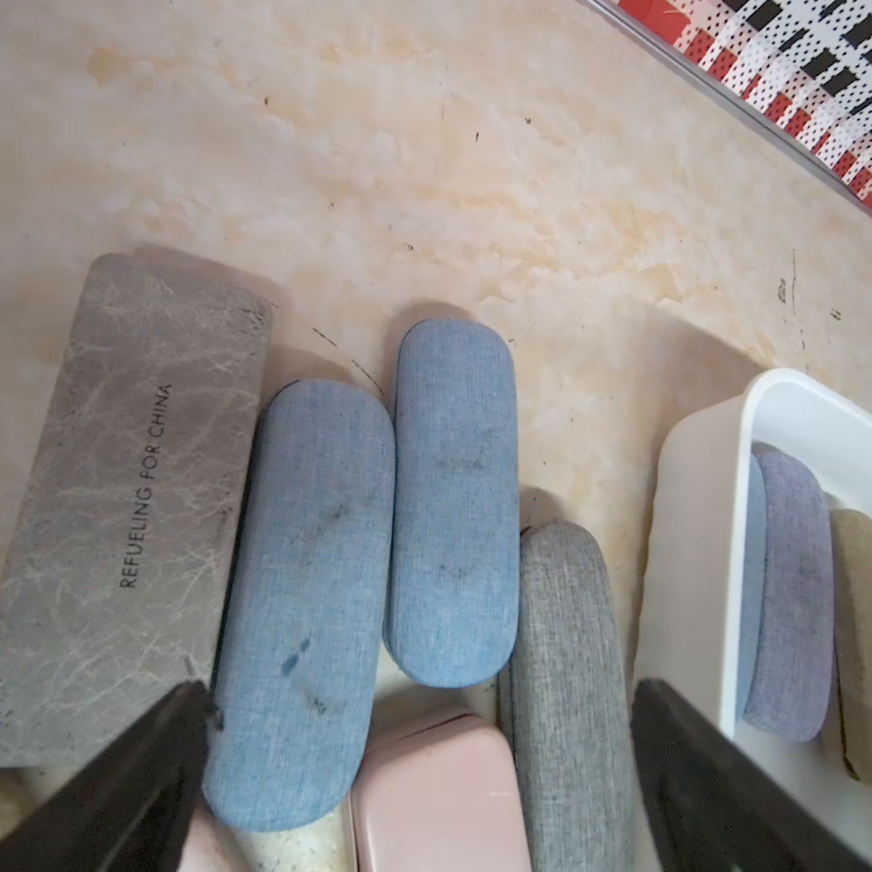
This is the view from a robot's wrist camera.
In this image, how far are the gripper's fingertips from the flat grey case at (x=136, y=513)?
0.118 m
